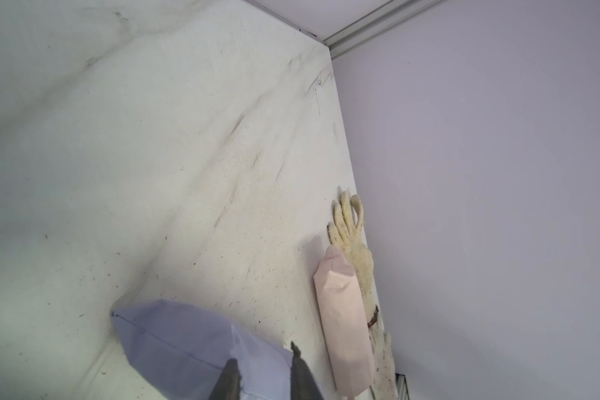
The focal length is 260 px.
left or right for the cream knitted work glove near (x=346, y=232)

right

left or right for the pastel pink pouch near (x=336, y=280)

right

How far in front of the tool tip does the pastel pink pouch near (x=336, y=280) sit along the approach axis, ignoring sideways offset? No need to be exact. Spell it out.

seventeen centimetres

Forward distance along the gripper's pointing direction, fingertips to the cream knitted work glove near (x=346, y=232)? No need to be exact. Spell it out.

thirty centimetres

